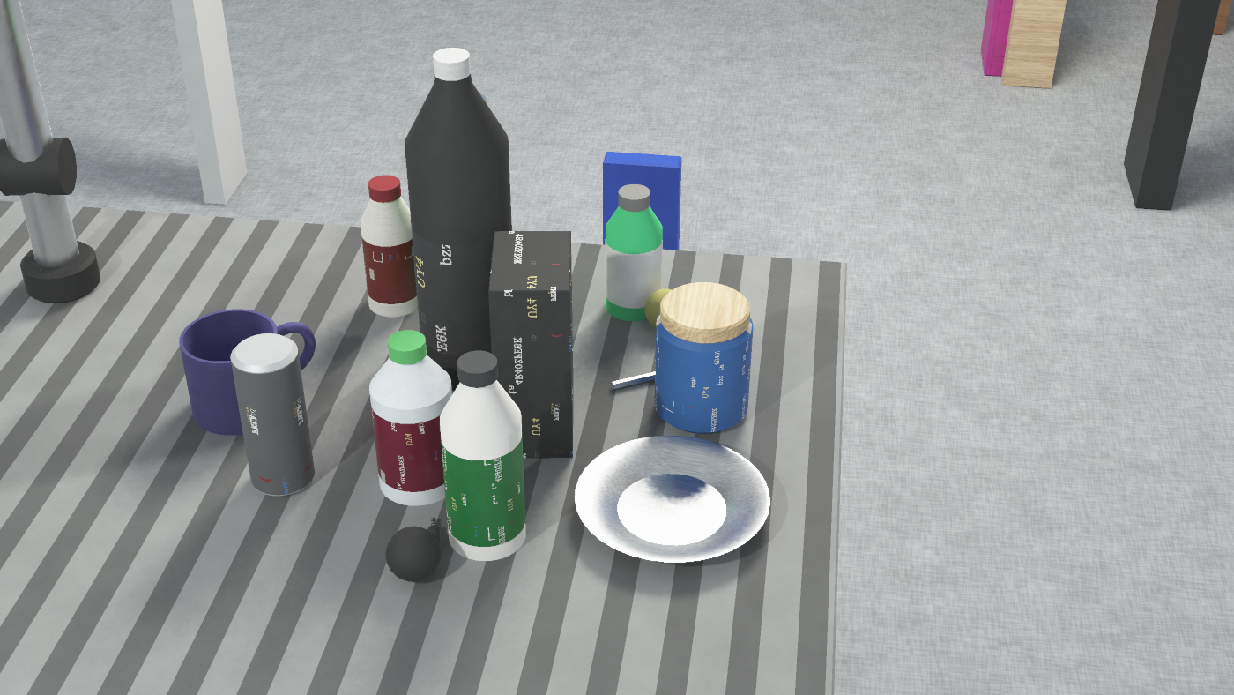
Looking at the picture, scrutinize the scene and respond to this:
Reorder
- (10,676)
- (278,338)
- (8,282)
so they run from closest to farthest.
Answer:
(10,676) → (278,338) → (8,282)

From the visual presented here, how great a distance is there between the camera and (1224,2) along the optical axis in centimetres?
376.2

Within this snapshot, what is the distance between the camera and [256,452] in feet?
4.22

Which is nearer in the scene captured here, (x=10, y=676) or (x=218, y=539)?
(x=10, y=676)

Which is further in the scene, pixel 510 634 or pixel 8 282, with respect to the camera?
pixel 8 282

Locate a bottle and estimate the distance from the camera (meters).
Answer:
[456,210], 1.327 meters

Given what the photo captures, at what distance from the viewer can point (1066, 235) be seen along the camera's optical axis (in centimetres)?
303.4

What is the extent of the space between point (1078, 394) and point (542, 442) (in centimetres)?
151.2

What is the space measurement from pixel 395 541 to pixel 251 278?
1.583ft

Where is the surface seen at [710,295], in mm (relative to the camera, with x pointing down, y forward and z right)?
(-45, 1363, 81)

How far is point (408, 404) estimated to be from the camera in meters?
1.25

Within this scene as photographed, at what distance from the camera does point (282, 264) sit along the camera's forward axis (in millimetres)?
1615

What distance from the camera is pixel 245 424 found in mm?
1275

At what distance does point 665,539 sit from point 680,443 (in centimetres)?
11.1

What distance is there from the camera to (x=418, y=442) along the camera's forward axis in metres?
1.27

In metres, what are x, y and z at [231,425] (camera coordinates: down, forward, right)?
(0.068, 1.374, -0.337)

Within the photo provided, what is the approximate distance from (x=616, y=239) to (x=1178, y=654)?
44.11 inches

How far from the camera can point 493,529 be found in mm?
1232
